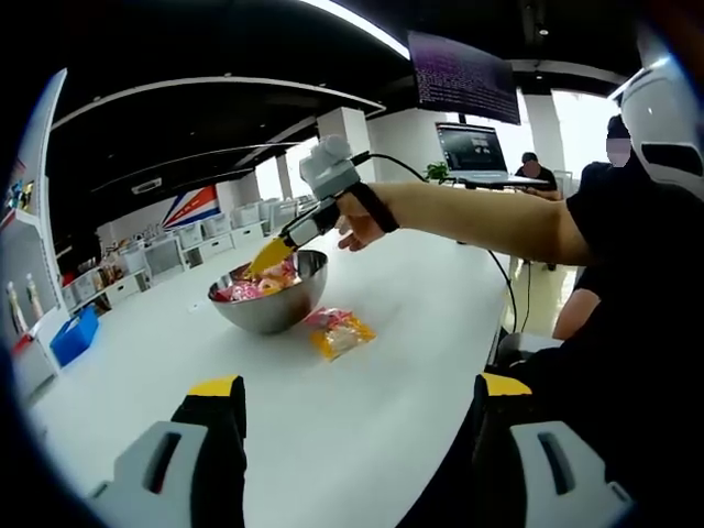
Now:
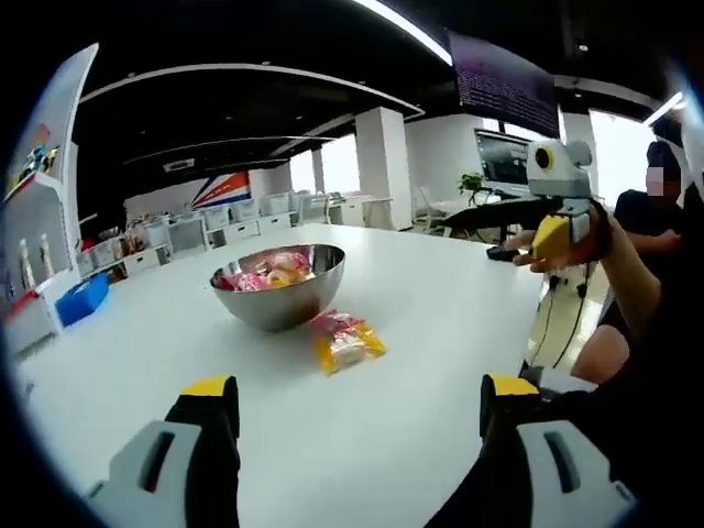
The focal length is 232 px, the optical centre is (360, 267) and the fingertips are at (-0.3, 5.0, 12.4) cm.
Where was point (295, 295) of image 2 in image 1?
[288, 298]
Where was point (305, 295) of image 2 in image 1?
[296, 297]
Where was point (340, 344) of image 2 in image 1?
[334, 335]
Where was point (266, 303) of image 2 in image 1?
[263, 308]
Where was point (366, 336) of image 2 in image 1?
[356, 324]
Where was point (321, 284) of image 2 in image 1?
[309, 285]
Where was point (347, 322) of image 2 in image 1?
[337, 315]
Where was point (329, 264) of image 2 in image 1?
[313, 267]
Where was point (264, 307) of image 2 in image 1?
[261, 312]
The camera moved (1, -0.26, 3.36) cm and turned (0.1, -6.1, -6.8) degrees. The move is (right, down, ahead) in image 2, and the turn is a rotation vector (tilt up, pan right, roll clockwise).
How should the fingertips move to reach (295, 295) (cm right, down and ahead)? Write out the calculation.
Same point in image 1: (288, 298)
Lens distortion: small
Without the rotation = (288, 298) rotated by (-0.1, 6.1, 6.8) degrees = (311, 290)
Parallax in x = 311 - 295 = 16 px
Pixels from centre = 311 - 360 = -49 px
Depth = (focal length · move right - pixels from centre · move ahead) / parallax = (232 · 1 - (-49) · 3.36) / 16 = (232 - (-164.64)) / 16 = 396.64 / 16 = 24.8 cm
Right of the camera ≈ -7.2 cm
Down from the camera ≈ 3.0 cm
From the fingertips = (right, down, depth) - fingertips = (-7.2, 3.0, 24.8) - (-0.3, 5.0, 12.4) = (-6.9, -2.0, 12.4) cm
Between the fingers? no
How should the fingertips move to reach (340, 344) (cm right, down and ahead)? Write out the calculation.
Same point in image 1: (334, 335)
Lens distortion: small
Without the rotation = (334, 335) rotated by (-0.1, 6.1, 6.8) degrees = (351, 333)
Parallax in x = 351 - 340 = 11 px
Pixels from centre = 351 - 360 = -9 px
Depth = (focal length · move right - pixels from centre · move ahead) / parallax = (232 · 1 - (-9) · 3.36) / 11 = (232 - (-30.24)) / 11 = 262.24 / 11 = 23.8 cm
Right of the camera ≈ -2.1 cm
Down from the camera ≈ 8.2 cm
From the fingertips = (right, down, depth) - fingertips = (-2.1, 8.2, 23.8) - (-0.3, 5.0, 12.4) = (-1.8, 3.2, 11.4) cm
Between the fingers? no
